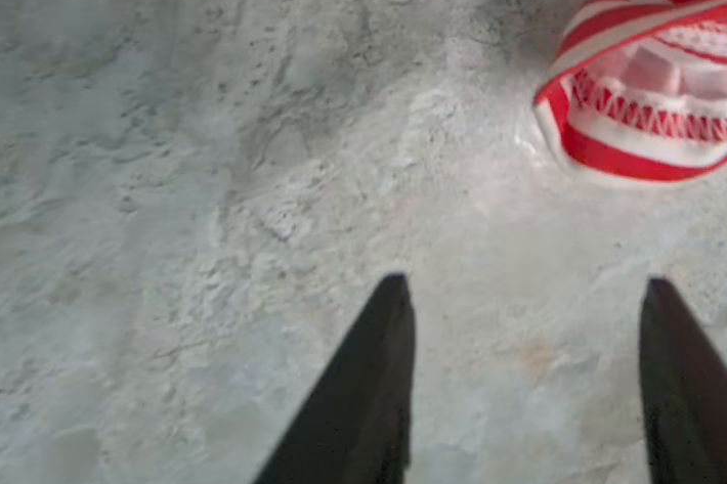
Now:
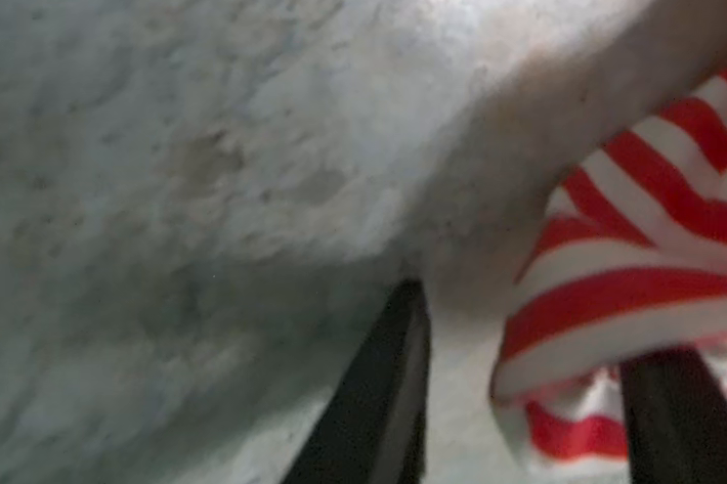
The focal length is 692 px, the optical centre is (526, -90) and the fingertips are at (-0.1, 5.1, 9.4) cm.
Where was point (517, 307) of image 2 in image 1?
[560, 41]
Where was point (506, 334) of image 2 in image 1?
[546, 57]
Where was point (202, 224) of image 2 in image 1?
out of view
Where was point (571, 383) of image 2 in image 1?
[579, 76]
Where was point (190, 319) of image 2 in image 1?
[365, 33]
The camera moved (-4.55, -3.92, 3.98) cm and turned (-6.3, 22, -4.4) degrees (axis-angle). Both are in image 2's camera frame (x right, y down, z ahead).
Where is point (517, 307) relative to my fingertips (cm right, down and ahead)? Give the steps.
Same point in image 1: (560, 41)
Lens distortion: small
Corrected for the turn = (560, 41) rotated by (6.3, -22, 4.4) degrees = (279, -40)
Shift in y = -40 - 307 = -347 px
Pixels from centre = -40 - (-90) = 50 px
Depth = (focal length * move down - pixels from centre * move ahead) / shift = (692 * (-3.92) - 50 * 3.98) / (-347) = (-2712.64 - 199) / (-347) = -2911.64 / (-347) = 8.4 cm
Right of the camera: about -0.1 cm
Down from the camera: about 4.5 cm
From the fingertips = (right, down, depth) - fingertips = (-0.1, 4.5, 8.4) - (-0.1, 5.1, 9.4) = (0.0, -0.6, -1.0) cm
Between the fingers? yes
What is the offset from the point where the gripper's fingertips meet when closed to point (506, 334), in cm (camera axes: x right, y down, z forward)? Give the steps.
Same point in image 1: (546, 57)
Lens distortion: small
Corrected for the turn = (546, 57) rotated by (6.3, -22, 4.4) degrees = (262, -24)
Shift in y = -24 - 334 = -358 px
Pixels from centre = -24 - (-90) = 66 px
Depth = (focal length * move down - pixels from centre * move ahead) / shift = (692 * (-3.92) - 66 * 3.98) / (-358) = (-2712.64 - 262.68) / (-358) = -2975.32 / (-358) = 8.3 cm
Right of the camera: about -0.2 cm
Down from the camera: about 4.8 cm
From the fingertips = (right, down, depth) - fingertips = (-0.2, 4.8, 8.3) - (-0.1, 5.1, 9.4) = (-0.1, -0.3, -1.1) cm
Between the fingers? yes
